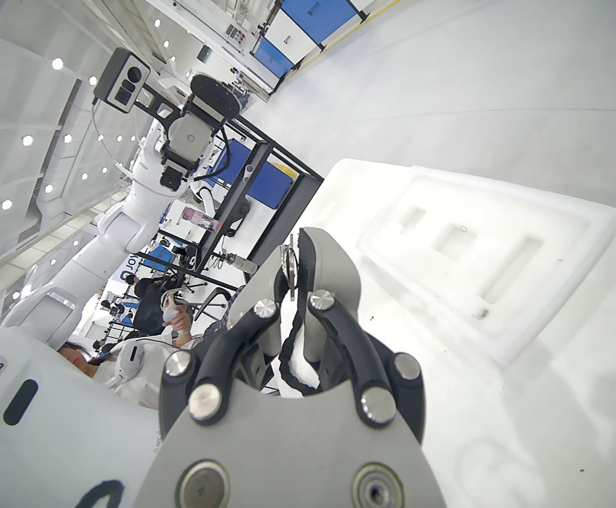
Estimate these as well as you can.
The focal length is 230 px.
The key at (290, 264) has a depth from the camera of 0.1 metres.
Comparing how far the surface at (281, 199) and the surface at (367, 192) are from the camera, the nearer is the surface at (367, 192).
The camera sees the surface at (323, 224) at a depth of 0.7 metres.
Looking at the surface at (288, 43) and the surface at (141, 429), what sits nearer the lens is the surface at (141, 429).
The depth of the surface at (109, 193) is 5.6 metres.
The straight-line distance between the surface at (367, 192) and the key at (290, 264) is 0.5 metres.
From where the picture was taken, the surface at (366, 53) is about 2.5 metres away.
